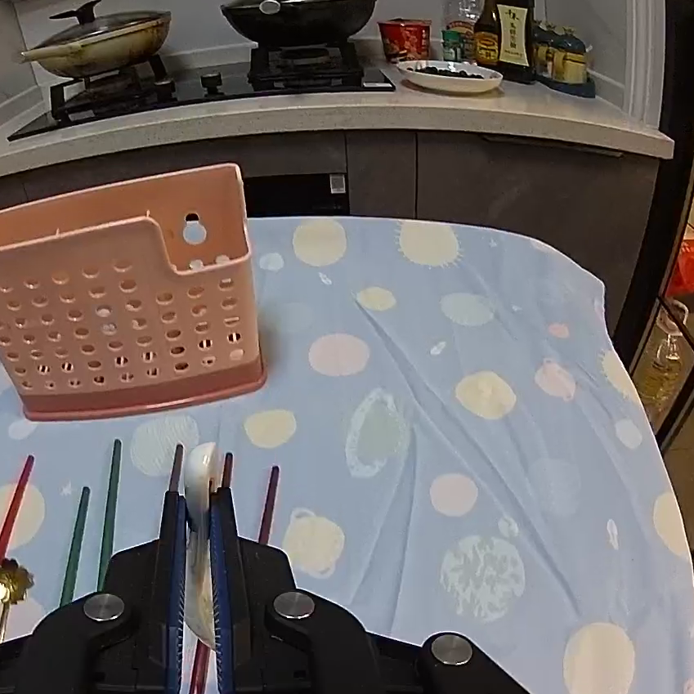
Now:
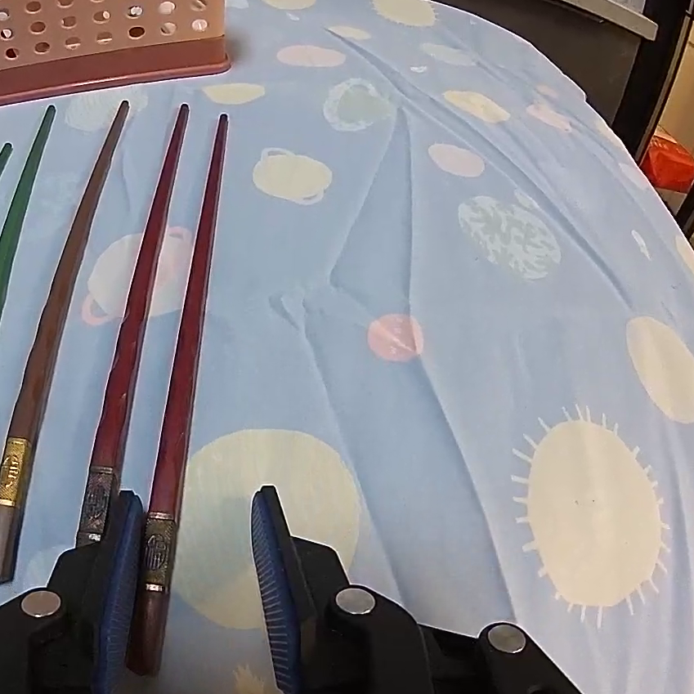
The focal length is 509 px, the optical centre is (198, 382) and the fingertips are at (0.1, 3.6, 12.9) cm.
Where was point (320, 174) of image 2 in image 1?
[334, 540]
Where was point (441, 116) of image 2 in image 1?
[447, 429]
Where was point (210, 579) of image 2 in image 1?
out of view
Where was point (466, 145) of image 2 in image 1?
[465, 467]
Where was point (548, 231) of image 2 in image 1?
[518, 559]
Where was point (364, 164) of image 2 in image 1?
[372, 519]
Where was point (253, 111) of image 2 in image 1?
[287, 456]
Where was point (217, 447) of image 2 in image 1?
out of view
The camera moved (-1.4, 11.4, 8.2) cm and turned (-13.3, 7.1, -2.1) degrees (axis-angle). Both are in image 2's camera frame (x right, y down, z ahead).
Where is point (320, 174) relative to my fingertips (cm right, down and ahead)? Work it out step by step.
Match in image 1: (334, 540)
Lens distortion: too large to triangulate
Depth by eye ≈ 20.2 cm
Right of the camera ≈ 5.2 cm
Down from the camera ≈ -9.0 cm
From the fingertips = (right, down, depth) − fingertips = (5.2, -9.0, 20.2) − (0.1, 3.6, 12.9) = (5.1, -12.6, 7.3) cm
If I closed now, would that point be between the fingertips? no
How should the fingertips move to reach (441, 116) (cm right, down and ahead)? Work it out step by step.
Match in image 1: (447, 429)
Lens distortion: too large to triangulate
Depth by eye ≈ 23.5 cm
Right of the camera ≈ 13.7 cm
Down from the camera ≈ -15.1 cm
From the fingertips = (right, down, depth) − fingertips = (13.7, -15.1, 23.5) − (0.1, 3.6, 12.9) = (13.6, -18.7, 10.6) cm
If I closed now, would that point be between the fingertips? no
